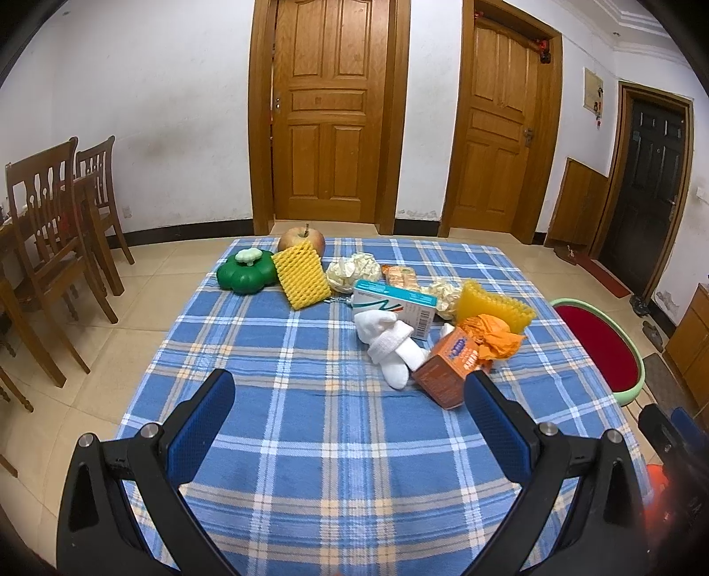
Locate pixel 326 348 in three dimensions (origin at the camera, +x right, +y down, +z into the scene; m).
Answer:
(-0.026, 0.058, 0.277)

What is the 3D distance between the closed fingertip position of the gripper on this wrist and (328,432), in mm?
105

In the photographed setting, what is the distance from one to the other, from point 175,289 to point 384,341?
146.6cm

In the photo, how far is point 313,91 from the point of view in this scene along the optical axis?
4.961ft

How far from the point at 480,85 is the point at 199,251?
7.867 feet

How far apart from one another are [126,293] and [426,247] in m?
1.687

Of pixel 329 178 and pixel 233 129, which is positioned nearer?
pixel 233 129

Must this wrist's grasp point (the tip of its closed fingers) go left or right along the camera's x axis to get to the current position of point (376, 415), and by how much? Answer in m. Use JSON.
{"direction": "right", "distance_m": 0.021}

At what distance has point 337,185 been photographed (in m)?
1.921

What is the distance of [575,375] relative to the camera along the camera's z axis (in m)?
0.239

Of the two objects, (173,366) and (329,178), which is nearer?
(173,366)

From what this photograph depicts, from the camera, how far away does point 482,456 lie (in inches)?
6.94

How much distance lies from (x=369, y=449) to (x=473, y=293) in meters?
0.177

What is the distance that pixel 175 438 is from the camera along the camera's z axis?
0.057m

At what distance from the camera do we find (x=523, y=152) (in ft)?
5.817

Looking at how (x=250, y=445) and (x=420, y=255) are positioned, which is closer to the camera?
(x=250, y=445)

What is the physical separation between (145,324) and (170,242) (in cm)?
98.7

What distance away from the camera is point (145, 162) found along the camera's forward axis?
1.376 m

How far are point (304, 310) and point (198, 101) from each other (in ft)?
5.899

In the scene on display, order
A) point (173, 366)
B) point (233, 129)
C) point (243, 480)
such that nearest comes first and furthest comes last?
point (243, 480), point (173, 366), point (233, 129)

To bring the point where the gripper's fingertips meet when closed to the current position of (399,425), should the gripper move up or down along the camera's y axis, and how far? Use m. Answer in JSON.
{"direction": "down", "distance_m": 0.075}

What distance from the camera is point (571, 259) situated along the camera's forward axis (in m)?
1.834

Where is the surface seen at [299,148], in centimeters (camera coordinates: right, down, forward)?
(-38.1, -104.8, 176.1)

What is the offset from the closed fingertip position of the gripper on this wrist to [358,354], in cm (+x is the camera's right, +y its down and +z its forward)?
(0.7, 2.8, 14.2)

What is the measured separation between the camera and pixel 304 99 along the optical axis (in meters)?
1.541

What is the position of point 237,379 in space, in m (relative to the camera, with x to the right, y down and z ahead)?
(-0.108, 0.082, 0.233)

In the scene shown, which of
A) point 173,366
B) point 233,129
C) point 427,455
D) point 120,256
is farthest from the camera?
point 120,256
